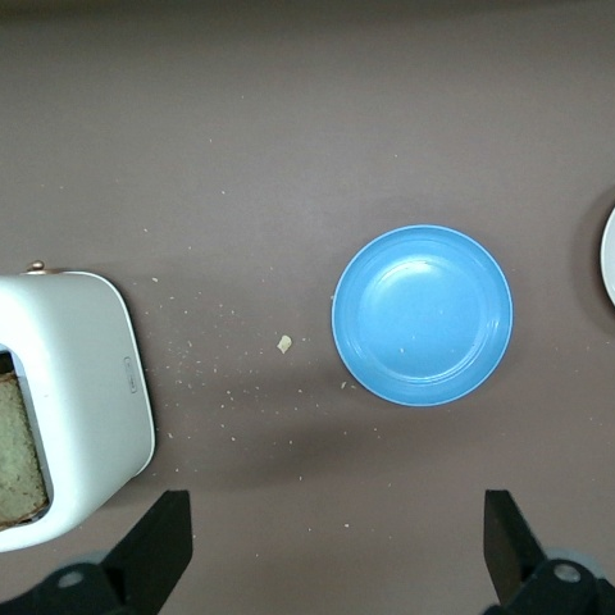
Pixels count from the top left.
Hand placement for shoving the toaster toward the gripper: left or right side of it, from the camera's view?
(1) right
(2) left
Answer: (2) left
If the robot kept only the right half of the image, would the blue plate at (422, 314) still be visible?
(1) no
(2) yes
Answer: (2) yes
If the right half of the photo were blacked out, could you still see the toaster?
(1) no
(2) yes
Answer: (2) yes
